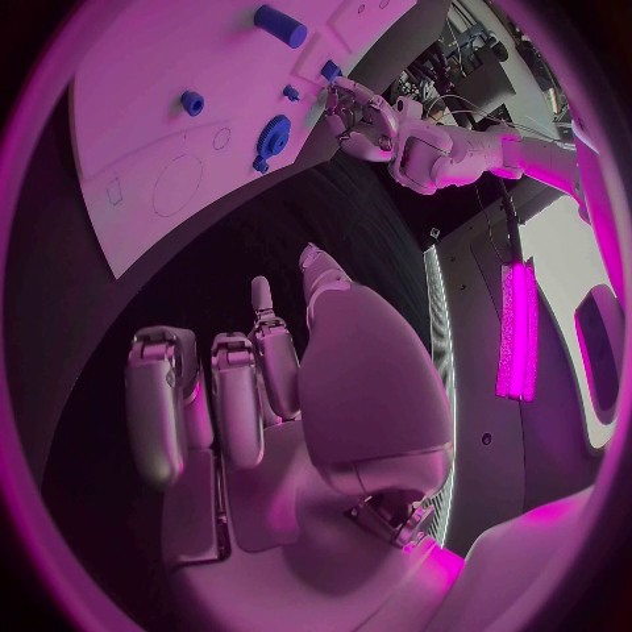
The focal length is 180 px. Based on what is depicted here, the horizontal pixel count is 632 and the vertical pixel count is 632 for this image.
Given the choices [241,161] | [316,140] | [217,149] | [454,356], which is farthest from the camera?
[454,356]

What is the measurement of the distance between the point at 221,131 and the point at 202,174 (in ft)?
0.15

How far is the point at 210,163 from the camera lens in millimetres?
155

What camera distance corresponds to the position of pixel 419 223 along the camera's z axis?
7.778 feet

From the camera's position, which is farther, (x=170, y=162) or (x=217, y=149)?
(x=217, y=149)

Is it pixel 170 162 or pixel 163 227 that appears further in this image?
pixel 163 227

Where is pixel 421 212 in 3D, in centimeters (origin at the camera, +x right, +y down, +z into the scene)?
(173.0, -129.0, 228.7)

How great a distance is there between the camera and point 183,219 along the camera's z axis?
179mm

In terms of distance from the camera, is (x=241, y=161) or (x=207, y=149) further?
(x=241, y=161)

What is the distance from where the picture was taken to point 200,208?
0.20 meters

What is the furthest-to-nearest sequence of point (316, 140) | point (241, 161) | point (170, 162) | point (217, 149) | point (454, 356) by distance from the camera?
point (454, 356) > point (316, 140) > point (241, 161) > point (217, 149) > point (170, 162)

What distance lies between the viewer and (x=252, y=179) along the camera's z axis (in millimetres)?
269

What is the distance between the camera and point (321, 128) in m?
0.35

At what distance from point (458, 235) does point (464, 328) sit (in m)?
1.52

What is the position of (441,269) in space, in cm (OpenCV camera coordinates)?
(177.7, -50.6, 200.9)

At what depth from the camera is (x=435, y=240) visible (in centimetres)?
239.3

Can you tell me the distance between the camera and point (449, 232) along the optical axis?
2243 mm

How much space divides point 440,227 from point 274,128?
3.12 meters

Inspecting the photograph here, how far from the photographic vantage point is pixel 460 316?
1.41 metres

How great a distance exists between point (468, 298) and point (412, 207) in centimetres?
148.6

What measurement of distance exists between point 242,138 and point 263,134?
0.04m

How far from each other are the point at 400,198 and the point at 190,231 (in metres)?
2.92

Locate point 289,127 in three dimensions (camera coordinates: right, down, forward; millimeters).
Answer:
(-33, -226, 208)
